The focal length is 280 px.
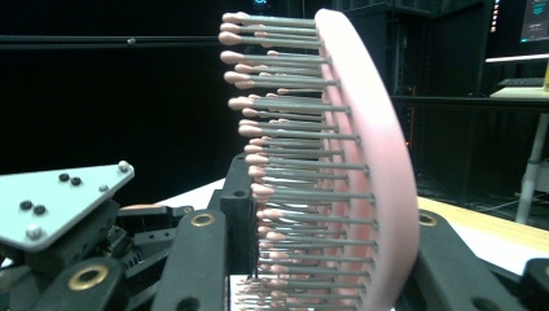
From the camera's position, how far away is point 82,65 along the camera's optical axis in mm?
950

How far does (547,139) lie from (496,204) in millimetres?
540

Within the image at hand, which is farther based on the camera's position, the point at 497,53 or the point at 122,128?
the point at 497,53

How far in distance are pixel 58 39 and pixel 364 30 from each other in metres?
1.419

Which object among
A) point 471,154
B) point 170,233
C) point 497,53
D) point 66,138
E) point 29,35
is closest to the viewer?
point 170,233

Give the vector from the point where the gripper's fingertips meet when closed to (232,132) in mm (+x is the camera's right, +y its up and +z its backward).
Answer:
(-216, 119, -1298)

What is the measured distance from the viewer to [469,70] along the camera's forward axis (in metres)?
1.362

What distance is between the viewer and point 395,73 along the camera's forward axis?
1.828 m

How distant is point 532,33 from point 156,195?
5.720 ft

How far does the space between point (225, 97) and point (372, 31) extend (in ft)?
2.948

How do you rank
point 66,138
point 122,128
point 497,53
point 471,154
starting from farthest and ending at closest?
point 471,154, point 497,53, point 122,128, point 66,138

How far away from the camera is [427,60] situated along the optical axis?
1730 millimetres

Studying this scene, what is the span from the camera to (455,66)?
4.829 feet

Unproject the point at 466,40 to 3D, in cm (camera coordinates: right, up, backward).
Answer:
(94.6, 56.2, -136.9)

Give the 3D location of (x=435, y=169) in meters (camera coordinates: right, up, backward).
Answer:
(1.033, -0.088, -1.788)

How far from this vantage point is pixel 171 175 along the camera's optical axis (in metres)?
1.254

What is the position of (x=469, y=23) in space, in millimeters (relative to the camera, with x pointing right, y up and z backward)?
(938, 631, -1340)

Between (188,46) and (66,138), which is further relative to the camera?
(188,46)

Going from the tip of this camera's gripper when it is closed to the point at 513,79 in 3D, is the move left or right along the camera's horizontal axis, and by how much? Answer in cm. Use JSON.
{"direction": "right", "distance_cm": 103.7}

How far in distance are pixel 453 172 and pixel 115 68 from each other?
5.781 feet

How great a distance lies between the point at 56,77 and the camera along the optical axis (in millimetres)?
918

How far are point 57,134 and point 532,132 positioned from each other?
2.042 m

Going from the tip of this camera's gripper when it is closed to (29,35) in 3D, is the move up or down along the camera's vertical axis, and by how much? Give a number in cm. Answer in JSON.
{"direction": "up", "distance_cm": 37.3}

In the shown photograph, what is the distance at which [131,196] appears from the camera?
3.799 feet

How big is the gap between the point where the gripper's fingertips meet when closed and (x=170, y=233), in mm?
126

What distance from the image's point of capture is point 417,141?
195.7cm

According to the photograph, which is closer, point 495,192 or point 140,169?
point 140,169
